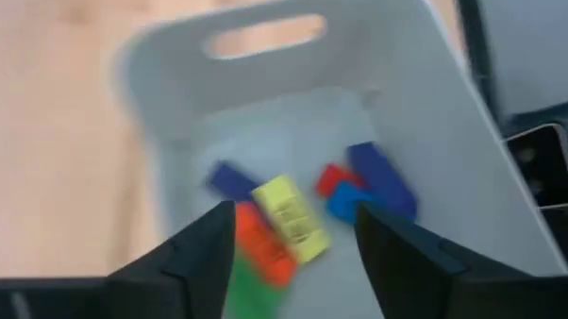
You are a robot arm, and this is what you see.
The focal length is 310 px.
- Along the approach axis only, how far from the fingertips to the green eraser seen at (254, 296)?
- 3.2 centimeters
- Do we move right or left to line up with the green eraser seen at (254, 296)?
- left
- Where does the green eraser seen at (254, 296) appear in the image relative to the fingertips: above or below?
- below
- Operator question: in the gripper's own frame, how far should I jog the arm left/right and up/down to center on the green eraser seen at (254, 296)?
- 1.8 centimeters left, 6.8 centimeters down
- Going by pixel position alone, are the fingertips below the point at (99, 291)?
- no
